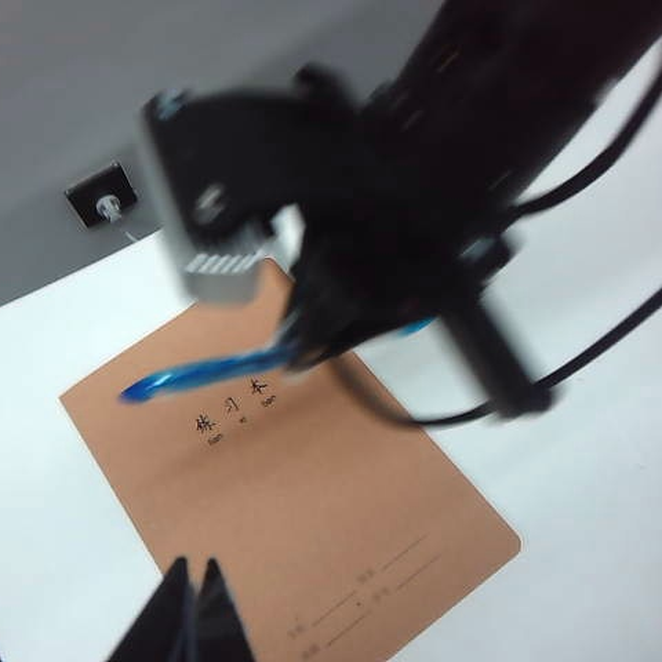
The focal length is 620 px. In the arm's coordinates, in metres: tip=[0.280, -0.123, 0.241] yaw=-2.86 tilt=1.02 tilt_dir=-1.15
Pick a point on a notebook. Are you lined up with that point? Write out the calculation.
Notebook: pixel (326, 524)
Spot straight below the gripper: (342, 654)
Offset right in the picture ≈ -0.005 m
Offset up in the picture ≈ 0.068 m
Picture right, in the arm's axes = (cos(yaw), sin(yaw)) = (cos(-2.86), sin(-2.86)) = (-0.961, -0.278)
Picture up, in the arm's axes = (-sin(yaw), cos(yaw)) = (0.278, -0.961)
Move = offset right × picture right + offset up × picture up = -0.005 × (-0.961, -0.278) + 0.068 × (0.278, -0.961) = (0.024, -0.064) m
Target = tip + move = (0.280, -0.123) + (0.024, -0.064) = (0.304, -0.187) m
Distance to move = √(0.024² + (-0.064)²) = 0.068 m
Lined up (within 0.02 m)? 0.068 ≥ 0.02, so no
